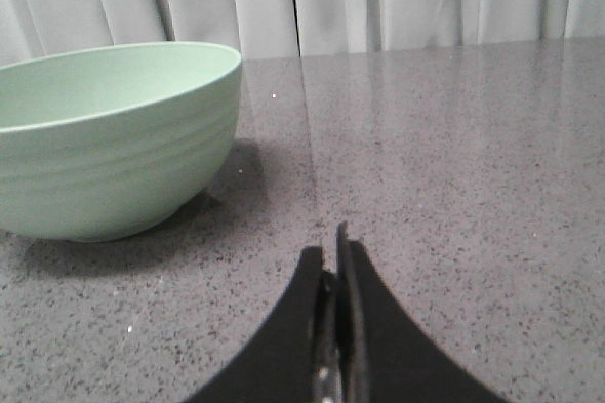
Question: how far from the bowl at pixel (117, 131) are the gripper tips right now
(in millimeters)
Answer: 168 millimeters.

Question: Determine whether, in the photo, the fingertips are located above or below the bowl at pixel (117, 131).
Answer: Below.

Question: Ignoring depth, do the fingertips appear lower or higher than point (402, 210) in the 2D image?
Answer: Lower.

